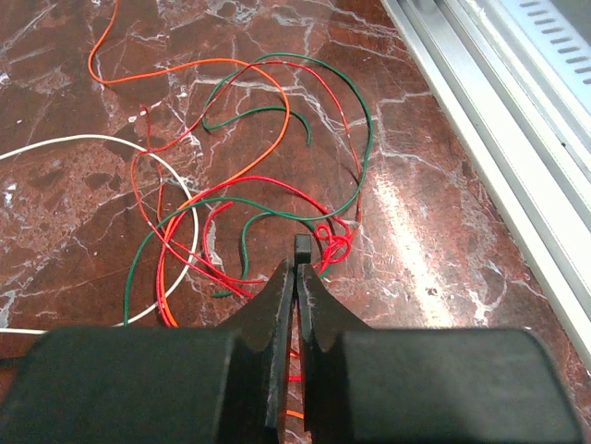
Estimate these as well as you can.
Which one is deeper in the image, point column 467, row 65 or point column 413, row 336?

point column 467, row 65

what depth is point column 493, row 234 at
Use mm. Digits only.

211

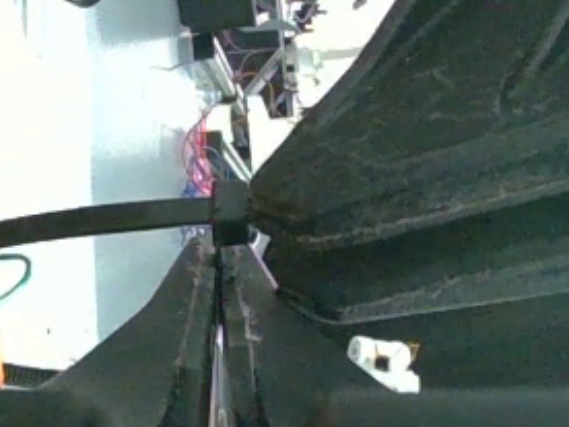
Which one is deeper in the image, point column 73, row 380 or point column 386, row 215?

point column 386, row 215

what depth is point column 526, row 242 at
Use mm. Digits only.

106

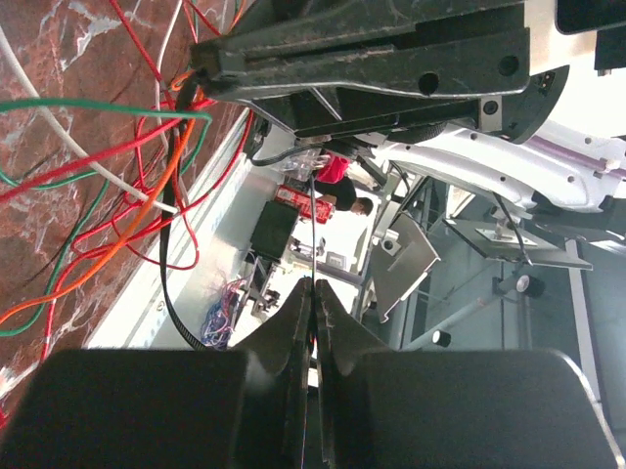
Which one is deeper in the image, point column 230, row 271 or point column 153, row 362?

point column 230, row 271

what depth is point column 459, row 47 at
Use mm. Digits only.

136

